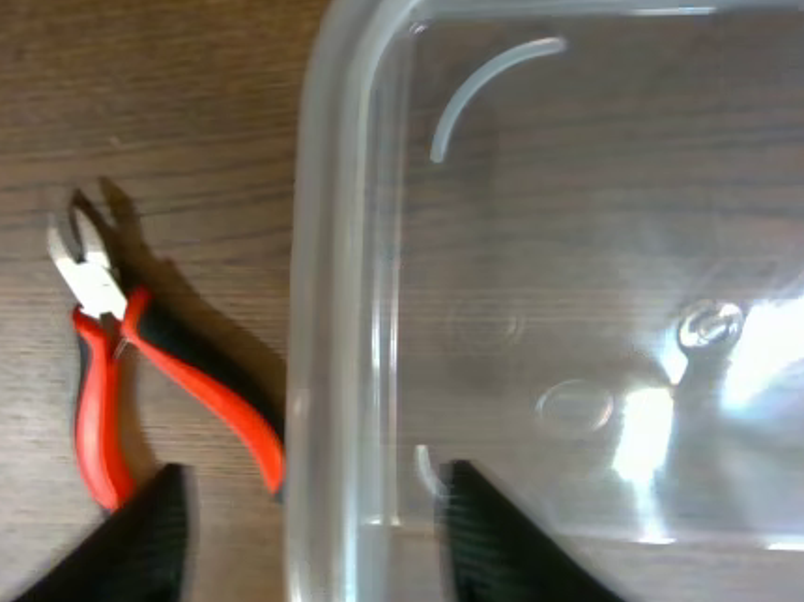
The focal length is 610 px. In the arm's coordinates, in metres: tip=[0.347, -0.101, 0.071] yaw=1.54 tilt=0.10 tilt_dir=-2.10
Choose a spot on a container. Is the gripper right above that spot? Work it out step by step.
Container: at (608, 133)
Where the gripper would land: (346, 283)
Error right in the picture ~ 0.063 m
Error up in the picture ~ 0.043 m
Picture right, in the arm's axes = (cos(yaw), sin(yaw)) = (cos(1.54), sin(1.54)) = (0.031, 1.000)
Picture up, in the arm's axes = (-sin(yaw), cos(yaw)) = (-1.000, 0.031)
Move = error right * picture right + error up * picture up = 0.063 * (0.031, 1.000) + 0.043 * (-1.000, 0.031) = (-0.041, 0.064) m
Goal = tip + move = (0.347, -0.101) + (-0.041, 0.064) = (0.306, -0.037) m
Distance to move = sqrt((-0.041)**2 + 0.064**2) = 0.076 m
Lined up (within 0.02 m)? 0.076 >= 0.02, so no
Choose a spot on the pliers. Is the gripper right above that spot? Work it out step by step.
Pliers: at (118, 316)
Where the gripper would land: (346, 283)
Error right in the picture ~ -0.063 m
Error up in the picture ~ -0.009 m
Picture right, in the arm's axes = (cos(yaw), sin(yaw)) = (cos(1.54), sin(1.54)) = (0.031, 1.000)
Picture up, in the arm's axes = (-sin(yaw), cos(yaw)) = (-1.000, 0.031)
Move = error right * picture right + error up * picture up = -0.063 * (0.031, 1.000) + (-0.009) * (-1.000, 0.031) = (0.007, -0.063) m
Goal = tip + move = (0.347, -0.101) + (0.007, -0.063) = (0.354, -0.164) m
Distance to move = sqrt(0.007**2 + (-0.063)**2) = 0.063 m
Lined up (within 0.02 m)? 0.063 >= 0.02, so no
